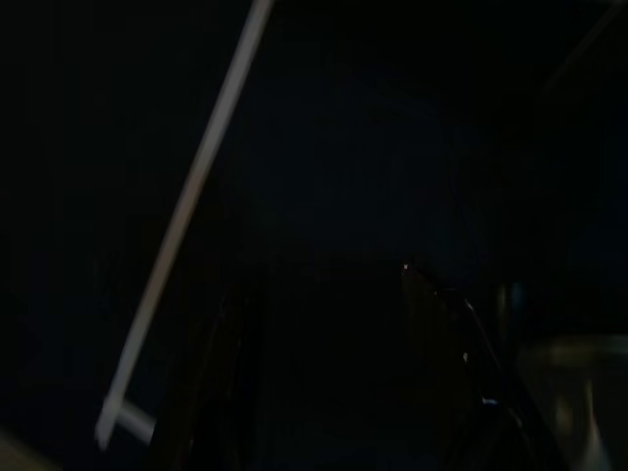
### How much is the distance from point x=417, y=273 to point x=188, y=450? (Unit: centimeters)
I'd say 6.5 cm.

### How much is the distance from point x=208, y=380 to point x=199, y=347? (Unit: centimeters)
I'd say 0.8 cm.

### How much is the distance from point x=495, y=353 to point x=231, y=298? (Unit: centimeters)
I'd say 5.4 cm.

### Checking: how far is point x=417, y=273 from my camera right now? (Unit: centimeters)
Depth: 10.1 cm.

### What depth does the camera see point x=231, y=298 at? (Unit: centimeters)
Close to 8.7 cm.

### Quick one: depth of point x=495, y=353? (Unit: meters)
I'd say 0.074 m.

